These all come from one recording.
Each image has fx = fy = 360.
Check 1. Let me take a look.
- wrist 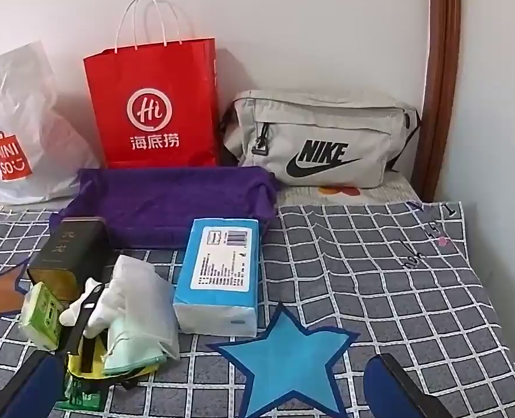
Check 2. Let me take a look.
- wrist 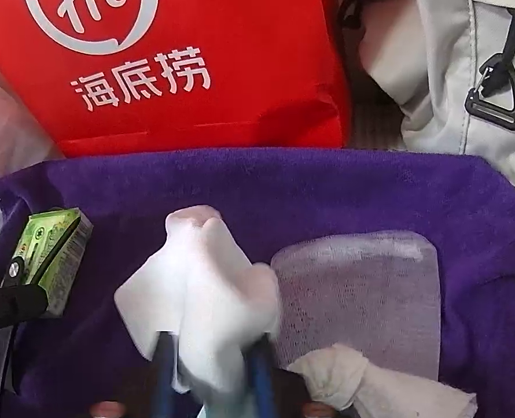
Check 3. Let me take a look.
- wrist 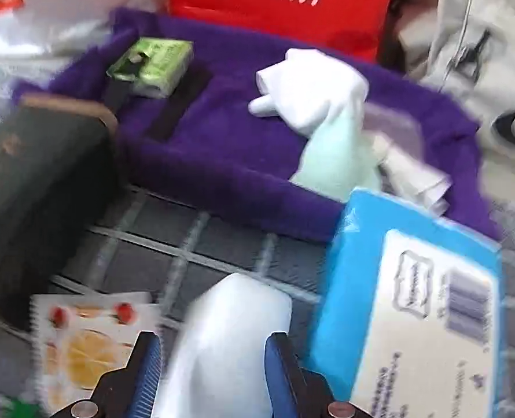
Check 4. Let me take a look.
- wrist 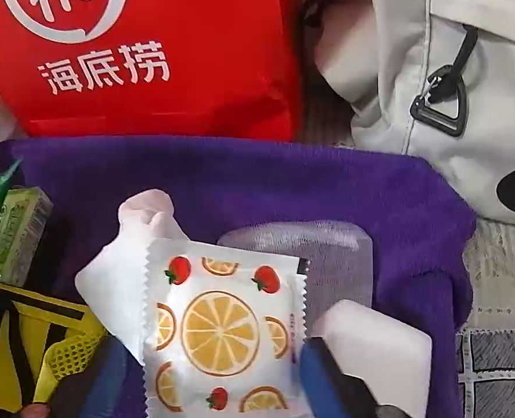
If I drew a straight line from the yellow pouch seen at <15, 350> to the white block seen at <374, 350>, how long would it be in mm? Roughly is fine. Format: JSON {"estimate_mm": 183}
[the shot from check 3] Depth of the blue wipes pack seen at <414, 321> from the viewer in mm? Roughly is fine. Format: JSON {"estimate_mm": 123}
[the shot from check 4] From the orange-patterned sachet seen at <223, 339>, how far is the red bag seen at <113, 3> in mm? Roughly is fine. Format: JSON {"estimate_mm": 174}
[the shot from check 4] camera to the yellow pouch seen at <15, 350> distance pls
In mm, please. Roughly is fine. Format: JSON {"estimate_mm": 153}
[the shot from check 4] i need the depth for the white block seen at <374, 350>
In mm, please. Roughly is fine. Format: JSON {"estimate_mm": 120}
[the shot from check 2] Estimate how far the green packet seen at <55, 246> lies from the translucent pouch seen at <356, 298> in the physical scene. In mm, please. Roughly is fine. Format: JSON {"estimate_mm": 186}
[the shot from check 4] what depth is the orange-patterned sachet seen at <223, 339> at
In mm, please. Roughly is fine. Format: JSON {"estimate_mm": 113}
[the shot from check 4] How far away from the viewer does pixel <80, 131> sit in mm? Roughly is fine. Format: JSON {"estimate_mm": 242}
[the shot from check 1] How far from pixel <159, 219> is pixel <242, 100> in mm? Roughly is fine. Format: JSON {"estimate_mm": 270}
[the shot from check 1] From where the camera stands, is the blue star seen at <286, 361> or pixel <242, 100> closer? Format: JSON {"estimate": "blue star seen at <286, 361>"}
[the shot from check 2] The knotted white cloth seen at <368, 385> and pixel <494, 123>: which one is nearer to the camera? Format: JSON {"estimate": "knotted white cloth seen at <368, 385>"}
